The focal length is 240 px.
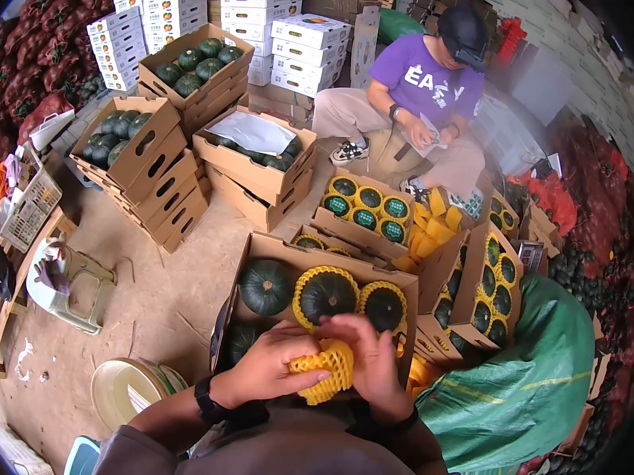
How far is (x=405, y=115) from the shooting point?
0.715 m

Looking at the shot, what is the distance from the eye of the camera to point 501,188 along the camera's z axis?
1301 mm

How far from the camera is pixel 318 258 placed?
44.3 centimetres

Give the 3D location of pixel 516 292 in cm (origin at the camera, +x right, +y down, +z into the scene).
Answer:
(66.8, 18.5, 59.2)

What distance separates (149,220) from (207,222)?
0.956 feet

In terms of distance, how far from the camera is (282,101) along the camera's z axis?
1141mm

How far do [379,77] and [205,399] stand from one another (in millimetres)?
1006

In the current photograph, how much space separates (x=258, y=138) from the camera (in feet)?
2.328

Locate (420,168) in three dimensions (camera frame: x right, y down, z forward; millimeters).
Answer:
(550, -362, 1170)

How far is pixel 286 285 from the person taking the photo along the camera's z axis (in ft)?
1.364

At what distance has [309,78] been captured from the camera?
953mm

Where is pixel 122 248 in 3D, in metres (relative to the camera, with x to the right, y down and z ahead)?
(-0.787, 0.051, 0.757)

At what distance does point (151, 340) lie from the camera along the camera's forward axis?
635mm

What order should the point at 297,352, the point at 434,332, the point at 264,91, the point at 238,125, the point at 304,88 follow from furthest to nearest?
the point at 264,91
the point at 304,88
the point at 238,125
the point at 434,332
the point at 297,352

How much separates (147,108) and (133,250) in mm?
564

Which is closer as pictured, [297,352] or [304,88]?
[297,352]

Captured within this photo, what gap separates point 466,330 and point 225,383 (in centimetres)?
62.9

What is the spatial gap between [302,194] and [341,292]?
600mm

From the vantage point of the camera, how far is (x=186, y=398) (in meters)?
0.219

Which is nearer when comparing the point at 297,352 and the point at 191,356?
the point at 297,352

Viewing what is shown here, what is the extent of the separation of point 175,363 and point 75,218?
2.856 feet

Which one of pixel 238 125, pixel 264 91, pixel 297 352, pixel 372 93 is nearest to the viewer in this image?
pixel 297 352

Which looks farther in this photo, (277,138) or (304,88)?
(304,88)
